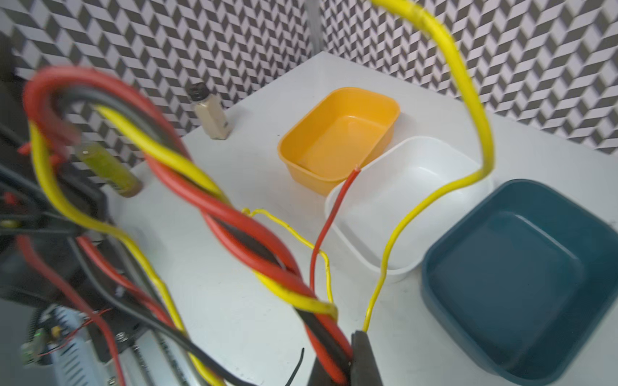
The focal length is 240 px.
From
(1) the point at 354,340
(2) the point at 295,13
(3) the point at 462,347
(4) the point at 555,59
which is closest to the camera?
(1) the point at 354,340

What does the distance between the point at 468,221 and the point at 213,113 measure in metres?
0.563

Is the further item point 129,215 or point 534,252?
point 129,215

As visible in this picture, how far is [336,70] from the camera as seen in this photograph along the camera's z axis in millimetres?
782

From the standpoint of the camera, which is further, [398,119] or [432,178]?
[398,119]

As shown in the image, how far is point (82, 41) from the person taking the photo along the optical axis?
1.699 feet

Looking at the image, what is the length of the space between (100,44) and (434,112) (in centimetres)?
71.5

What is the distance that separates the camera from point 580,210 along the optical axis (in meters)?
0.282

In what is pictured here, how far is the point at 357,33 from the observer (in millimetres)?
708

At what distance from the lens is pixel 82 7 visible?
0.501 meters

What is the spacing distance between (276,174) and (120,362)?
376mm

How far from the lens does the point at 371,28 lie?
0.667 m

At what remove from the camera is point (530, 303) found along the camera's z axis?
0.925 ft

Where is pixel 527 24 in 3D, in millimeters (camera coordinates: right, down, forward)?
(394, -287, 417)

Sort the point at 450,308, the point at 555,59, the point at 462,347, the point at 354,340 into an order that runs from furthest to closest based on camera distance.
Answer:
the point at 555,59
the point at 450,308
the point at 462,347
the point at 354,340

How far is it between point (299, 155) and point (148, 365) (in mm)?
423

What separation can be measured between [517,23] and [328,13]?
1.640 ft

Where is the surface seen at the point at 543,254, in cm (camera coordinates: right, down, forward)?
(33.8, 8.2, 31.4)

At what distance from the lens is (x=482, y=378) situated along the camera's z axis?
25.1cm

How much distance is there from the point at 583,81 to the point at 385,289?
19.43 inches

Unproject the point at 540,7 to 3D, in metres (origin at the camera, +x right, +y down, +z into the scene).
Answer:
(0.395, -0.298, 0.394)

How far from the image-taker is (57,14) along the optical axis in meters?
0.488

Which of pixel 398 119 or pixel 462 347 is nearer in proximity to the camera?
pixel 462 347
